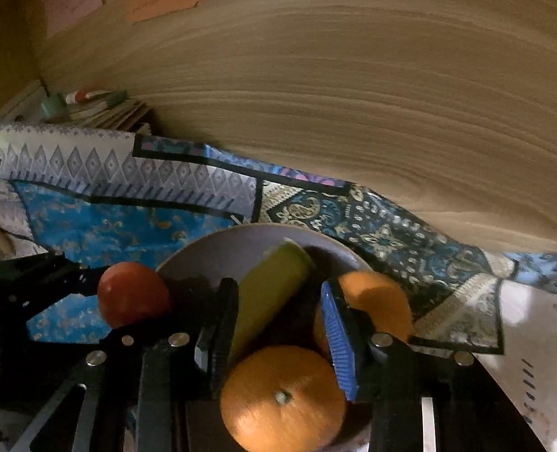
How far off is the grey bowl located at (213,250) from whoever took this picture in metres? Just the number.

0.232

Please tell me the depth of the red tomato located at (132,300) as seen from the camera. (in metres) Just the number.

0.147

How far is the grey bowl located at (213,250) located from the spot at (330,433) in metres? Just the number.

0.169

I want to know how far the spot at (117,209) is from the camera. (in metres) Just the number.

0.229

